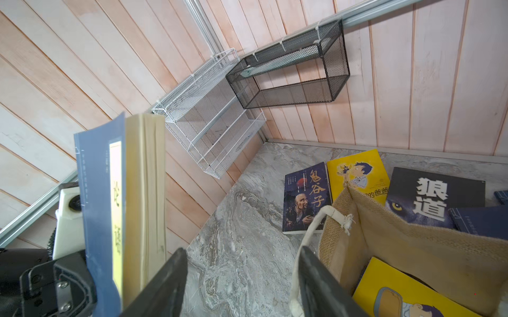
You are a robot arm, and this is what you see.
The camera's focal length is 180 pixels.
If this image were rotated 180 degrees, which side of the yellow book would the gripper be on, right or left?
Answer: Right.
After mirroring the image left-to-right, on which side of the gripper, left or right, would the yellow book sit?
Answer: Left.
